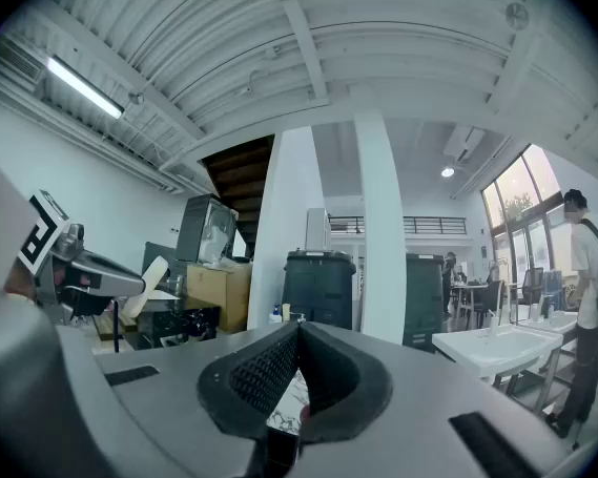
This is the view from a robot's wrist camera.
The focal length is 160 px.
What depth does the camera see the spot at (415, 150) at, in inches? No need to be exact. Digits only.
127

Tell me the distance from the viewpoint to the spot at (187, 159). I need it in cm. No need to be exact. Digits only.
205

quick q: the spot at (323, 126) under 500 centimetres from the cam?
yep

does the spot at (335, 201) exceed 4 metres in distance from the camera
yep

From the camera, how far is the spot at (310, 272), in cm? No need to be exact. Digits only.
119

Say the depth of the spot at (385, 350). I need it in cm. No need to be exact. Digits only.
6

